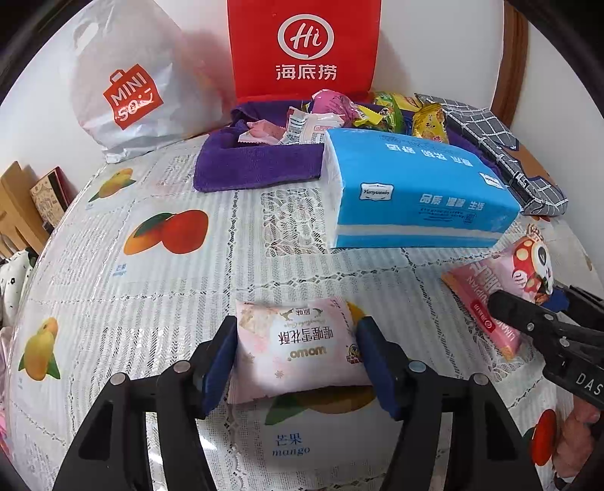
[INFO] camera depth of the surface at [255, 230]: 16.9 centimeters
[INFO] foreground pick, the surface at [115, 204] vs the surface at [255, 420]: The surface at [255, 420]
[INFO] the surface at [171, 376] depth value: 6.5 centimeters
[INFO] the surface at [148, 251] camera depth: 15.8 centimeters
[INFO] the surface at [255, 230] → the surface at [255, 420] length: 12.7 centimeters
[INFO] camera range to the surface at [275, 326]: 10.0 centimeters
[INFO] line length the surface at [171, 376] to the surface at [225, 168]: 17.5 centimeters
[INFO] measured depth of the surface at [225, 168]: 18.8 centimeters
